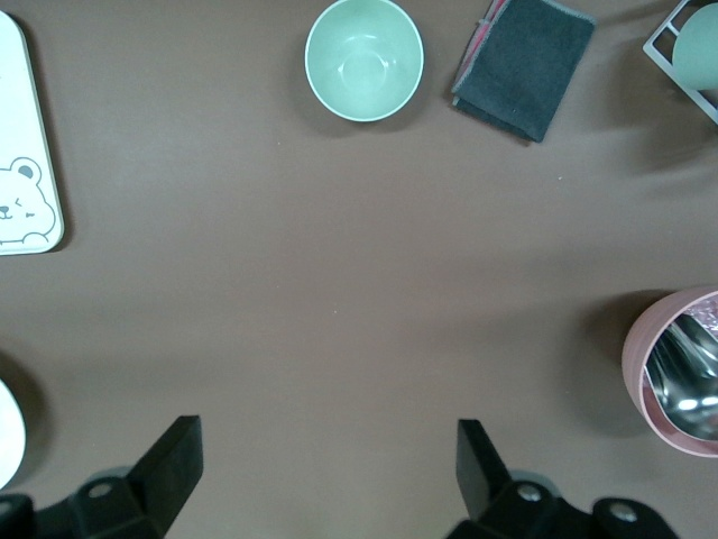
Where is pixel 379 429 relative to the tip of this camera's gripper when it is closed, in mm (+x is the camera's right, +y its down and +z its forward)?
(35, 150, 412)

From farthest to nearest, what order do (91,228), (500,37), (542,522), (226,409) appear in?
(226,409) > (91,228) > (500,37) > (542,522)

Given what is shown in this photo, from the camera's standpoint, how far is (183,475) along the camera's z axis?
0.134 metres

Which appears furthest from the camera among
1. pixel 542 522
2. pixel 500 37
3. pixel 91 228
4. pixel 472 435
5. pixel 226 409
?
pixel 226 409

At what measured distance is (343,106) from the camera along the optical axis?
475mm

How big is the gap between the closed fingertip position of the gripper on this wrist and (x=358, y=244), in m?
0.376

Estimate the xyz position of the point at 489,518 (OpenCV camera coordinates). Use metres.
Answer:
(0.028, 0.054, 0.094)

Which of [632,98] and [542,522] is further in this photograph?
[632,98]

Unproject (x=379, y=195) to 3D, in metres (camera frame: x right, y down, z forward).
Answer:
(0.021, -0.090, 0.517)

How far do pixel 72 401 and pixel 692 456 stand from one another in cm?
83.6

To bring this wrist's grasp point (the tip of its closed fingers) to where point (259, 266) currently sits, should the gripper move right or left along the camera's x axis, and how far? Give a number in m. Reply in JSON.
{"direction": "left", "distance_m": 0.114}

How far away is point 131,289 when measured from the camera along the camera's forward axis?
0.537 m

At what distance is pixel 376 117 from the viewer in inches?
18.36

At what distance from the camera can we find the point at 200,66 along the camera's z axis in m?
0.488

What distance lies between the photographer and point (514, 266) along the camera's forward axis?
53.5 cm

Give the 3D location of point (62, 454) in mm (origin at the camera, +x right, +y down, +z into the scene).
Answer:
(-404, 247, 579)

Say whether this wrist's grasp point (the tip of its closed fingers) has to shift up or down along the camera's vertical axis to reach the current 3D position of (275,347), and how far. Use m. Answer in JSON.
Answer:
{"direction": "down", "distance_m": 0.037}

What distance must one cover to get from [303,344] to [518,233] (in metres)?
0.300

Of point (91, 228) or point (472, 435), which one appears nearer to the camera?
point (472, 435)

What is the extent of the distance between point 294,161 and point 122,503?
0.448 m

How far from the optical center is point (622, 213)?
52.3cm

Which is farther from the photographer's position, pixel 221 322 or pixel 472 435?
pixel 221 322

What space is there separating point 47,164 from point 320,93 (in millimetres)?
331

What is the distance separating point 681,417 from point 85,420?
75.2cm

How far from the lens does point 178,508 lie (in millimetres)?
132

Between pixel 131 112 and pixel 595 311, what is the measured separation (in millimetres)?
610

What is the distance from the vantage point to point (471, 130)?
0.504m
